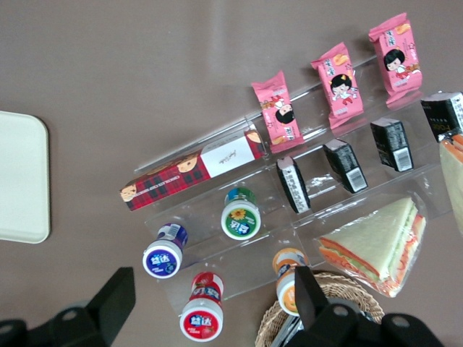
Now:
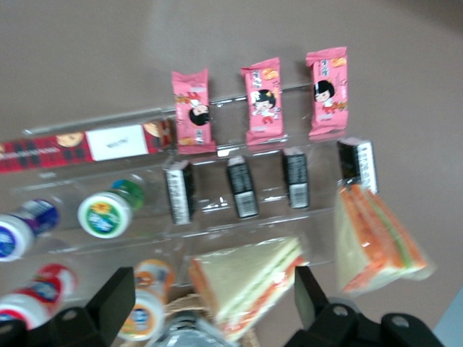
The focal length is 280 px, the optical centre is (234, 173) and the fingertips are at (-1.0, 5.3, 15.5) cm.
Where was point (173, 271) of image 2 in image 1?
[304, 254]
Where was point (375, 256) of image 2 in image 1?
out of view
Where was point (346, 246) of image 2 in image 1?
out of view
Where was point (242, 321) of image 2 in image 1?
[398, 277]
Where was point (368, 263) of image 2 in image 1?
out of view
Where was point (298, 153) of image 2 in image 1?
[394, 122]
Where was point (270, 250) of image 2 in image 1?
[394, 213]
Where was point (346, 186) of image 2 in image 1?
[447, 139]
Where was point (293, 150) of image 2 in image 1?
[385, 121]
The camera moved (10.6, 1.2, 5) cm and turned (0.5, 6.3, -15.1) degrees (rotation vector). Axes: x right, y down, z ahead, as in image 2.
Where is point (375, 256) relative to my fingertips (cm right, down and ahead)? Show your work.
Same point in image 1: out of view, so can't triangulate
Depth by eye ≈ 26.8 cm
Right of the camera ≈ 13.7 cm
Down from the camera ≈ 8.0 cm
From the fingertips = (right, down, depth) − fingertips = (13.7, 8.0, 26.8) − (-1.0, 5.3, 15.5) = (14.7, 2.7, 11.3) cm
Between the fingers? no
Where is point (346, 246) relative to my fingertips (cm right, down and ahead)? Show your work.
Same point in image 1: out of view, so can't triangulate
Depth by eye ≈ 31.3 cm
Right of the camera = (x − centre x) × depth ÷ focal length = (346 − 234) × 31.3 ÷ 280 = 12.5 cm
Down from the camera = (y − centre y) × depth ÷ focal length = (246 − 173) × 31.3 ÷ 280 = 8.2 cm
From the fingertips = (right, down, depth) − fingertips = (12.5, 8.2, 31.3) − (-1.0, 5.3, 15.5) = (13.5, 2.9, 15.8) cm
Between the fingers? no
